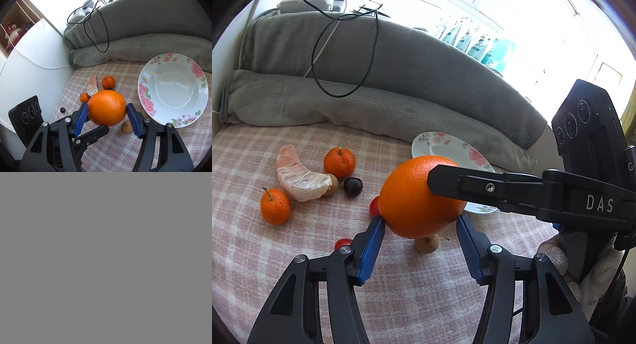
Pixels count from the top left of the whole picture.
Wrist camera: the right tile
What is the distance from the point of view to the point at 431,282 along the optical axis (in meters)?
0.147

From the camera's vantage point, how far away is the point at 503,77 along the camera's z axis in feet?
1.157

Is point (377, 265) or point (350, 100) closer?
point (377, 265)

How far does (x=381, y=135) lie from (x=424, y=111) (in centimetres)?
8.9

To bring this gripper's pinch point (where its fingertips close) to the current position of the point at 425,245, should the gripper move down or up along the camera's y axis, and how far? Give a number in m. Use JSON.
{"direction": "down", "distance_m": 0.036}

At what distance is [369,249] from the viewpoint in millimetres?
81

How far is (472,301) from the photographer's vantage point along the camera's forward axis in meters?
0.143

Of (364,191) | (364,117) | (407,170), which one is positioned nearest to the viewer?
(407,170)

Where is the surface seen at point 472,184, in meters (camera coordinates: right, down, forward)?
(0.027, 0.004, 0.082)

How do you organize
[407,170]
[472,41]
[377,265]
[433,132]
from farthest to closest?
[472,41] → [433,132] → [377,265] → [407,170]

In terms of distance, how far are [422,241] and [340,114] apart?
0.224 metres

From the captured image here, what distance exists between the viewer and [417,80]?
10.31 inches

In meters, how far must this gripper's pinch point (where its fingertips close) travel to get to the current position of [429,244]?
0.045

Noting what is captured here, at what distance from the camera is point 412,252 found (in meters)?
0.167

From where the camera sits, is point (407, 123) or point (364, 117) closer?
point (364, 117)

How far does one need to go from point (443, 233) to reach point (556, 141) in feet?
0.581

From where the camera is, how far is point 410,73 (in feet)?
0.813

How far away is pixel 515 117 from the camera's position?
357 millimetres

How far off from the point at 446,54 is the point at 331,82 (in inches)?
8.05

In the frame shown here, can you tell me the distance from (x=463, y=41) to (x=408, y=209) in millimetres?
728

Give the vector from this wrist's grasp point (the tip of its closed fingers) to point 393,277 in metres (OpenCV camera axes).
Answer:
(-0.027, 0.066, 0.006)

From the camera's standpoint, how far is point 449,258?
0.583ft

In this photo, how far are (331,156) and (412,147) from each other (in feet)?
0.387

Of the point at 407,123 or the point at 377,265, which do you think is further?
the point at 407,123

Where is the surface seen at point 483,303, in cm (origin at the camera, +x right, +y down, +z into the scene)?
(7.6, 15.7, 14.4)

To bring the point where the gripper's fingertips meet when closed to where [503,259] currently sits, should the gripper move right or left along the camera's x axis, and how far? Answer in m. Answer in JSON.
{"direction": "right", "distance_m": 0.041}

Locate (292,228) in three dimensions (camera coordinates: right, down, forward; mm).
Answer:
(-131, 54, 122)
